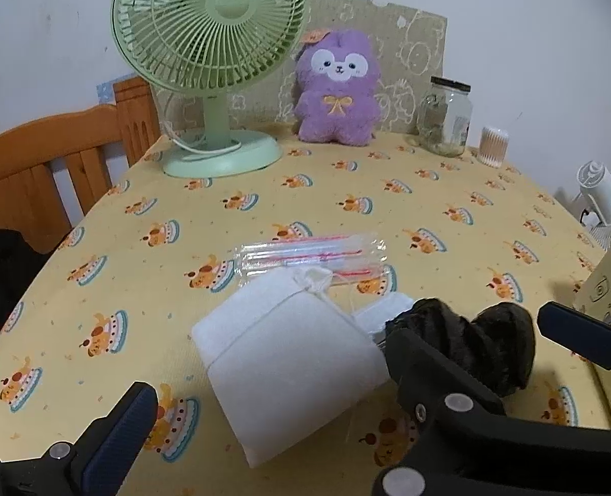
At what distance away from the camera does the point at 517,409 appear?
133 millimetres

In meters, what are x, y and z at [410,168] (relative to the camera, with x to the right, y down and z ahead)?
(0.150, -0.117, 0.423)

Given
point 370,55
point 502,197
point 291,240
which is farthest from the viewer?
point 370,55

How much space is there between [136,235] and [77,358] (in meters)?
0.139

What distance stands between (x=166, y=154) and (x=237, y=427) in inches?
17.68

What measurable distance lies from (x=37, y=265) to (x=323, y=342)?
0.762 meters

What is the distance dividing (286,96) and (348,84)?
14.7cm

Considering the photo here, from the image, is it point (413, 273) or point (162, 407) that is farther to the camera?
point (413, 273)

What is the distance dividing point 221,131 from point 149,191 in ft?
0.436

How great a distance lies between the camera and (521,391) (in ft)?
0.467

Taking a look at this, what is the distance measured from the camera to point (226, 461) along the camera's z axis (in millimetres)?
113

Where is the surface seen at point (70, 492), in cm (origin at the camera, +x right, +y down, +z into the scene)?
(-5.5, 5.4, 3.9)

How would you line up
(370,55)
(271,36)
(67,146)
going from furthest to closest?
(67,146), (370,55), (271,36)

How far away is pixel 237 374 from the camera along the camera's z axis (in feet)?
0.404

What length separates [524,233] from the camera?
0.301m

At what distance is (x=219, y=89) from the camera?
0.308 meters

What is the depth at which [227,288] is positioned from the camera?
0.684 ft

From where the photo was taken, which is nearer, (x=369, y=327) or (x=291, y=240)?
(x=369, y=327)

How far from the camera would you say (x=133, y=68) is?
0.237m

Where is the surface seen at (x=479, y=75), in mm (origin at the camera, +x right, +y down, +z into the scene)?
(370, -383, 515)

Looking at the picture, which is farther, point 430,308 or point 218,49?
point 218,49

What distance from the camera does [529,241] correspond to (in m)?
0.287

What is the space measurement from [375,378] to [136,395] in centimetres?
9.2
